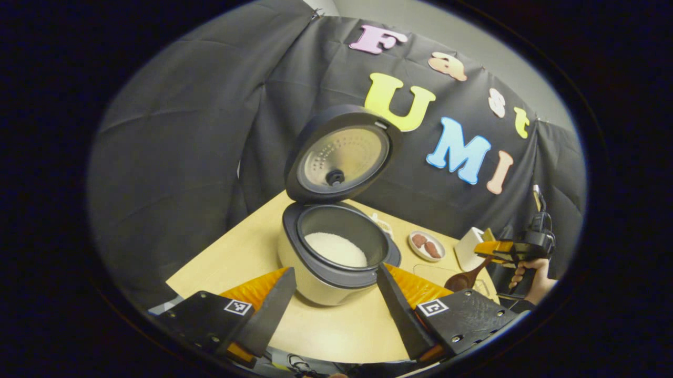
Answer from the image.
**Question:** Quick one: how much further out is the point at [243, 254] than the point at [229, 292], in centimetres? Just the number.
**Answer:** 28.8

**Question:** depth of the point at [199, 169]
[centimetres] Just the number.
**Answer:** 56.1

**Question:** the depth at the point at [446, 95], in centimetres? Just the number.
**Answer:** 60.6

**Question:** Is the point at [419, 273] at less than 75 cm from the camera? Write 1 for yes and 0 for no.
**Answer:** 1

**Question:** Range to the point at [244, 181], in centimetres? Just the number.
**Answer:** 92.1

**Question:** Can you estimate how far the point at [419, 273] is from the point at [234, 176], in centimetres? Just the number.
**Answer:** 100.3

